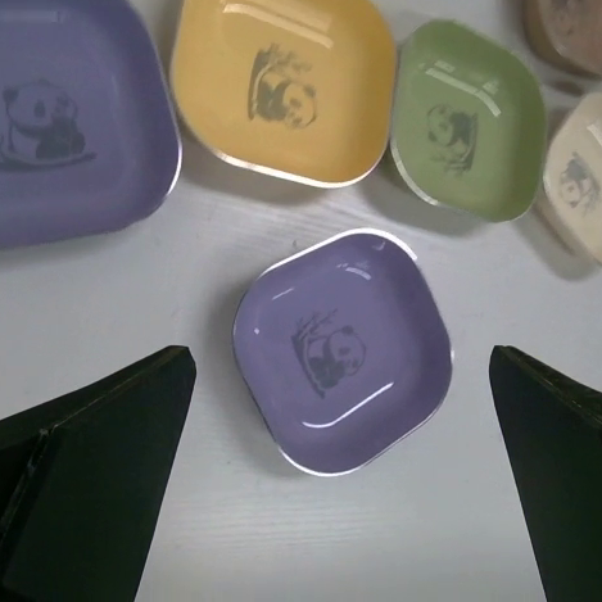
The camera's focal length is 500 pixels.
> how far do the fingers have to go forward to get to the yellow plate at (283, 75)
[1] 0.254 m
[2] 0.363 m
[1] 0.254 m
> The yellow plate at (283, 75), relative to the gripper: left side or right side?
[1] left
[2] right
[1] left
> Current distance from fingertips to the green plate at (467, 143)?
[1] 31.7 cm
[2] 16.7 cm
[1] 31.7 cm
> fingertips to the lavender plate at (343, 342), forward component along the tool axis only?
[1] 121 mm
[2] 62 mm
[1] 121 mm
